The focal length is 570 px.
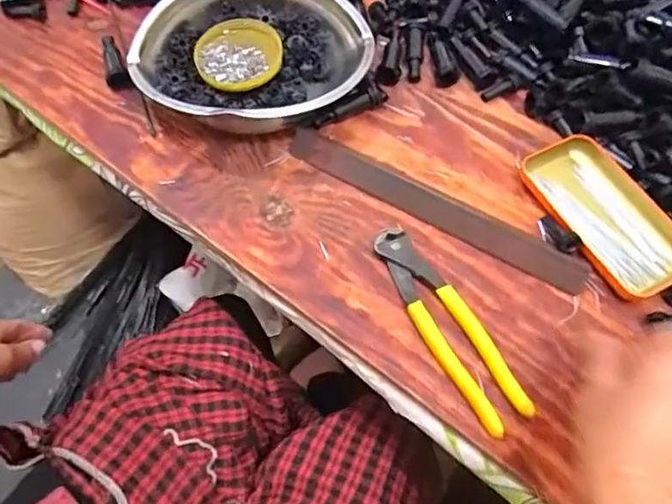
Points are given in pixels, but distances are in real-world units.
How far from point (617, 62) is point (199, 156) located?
1.306 ft

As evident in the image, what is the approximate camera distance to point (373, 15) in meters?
0.603

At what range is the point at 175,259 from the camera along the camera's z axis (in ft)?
3.738

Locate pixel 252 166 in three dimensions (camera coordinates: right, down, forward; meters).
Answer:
(-0.078, -0.080, 0.518)

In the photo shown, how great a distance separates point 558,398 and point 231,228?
0.283m

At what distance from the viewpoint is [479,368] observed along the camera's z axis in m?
0.452

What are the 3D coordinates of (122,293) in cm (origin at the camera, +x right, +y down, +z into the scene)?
(-45.7, 8.6, 118.5)

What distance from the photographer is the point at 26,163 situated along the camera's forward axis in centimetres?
93.2

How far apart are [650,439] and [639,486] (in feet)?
0.079

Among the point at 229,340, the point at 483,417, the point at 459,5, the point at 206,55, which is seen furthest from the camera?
the point at 229,340

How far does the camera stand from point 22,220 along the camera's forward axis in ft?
3.488

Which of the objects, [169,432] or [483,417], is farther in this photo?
[169,432]

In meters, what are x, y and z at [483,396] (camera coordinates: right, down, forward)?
(0.104, 0.101, 0.437)

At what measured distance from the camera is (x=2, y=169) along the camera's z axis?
95.5 centimetres

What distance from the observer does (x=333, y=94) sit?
47.8cm

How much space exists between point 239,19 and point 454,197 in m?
0.278

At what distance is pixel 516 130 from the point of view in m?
0.562

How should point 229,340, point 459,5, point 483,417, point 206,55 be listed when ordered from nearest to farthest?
point 483,417, point 206,55, point 459,5, point 229,340

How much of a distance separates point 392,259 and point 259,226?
11.6 centimetres

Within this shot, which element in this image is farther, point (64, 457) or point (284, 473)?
point (284, 473)

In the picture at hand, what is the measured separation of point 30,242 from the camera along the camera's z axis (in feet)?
3.650

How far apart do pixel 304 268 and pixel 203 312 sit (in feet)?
0.871

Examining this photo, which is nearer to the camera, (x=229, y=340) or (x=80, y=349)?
(x=229, y=340)
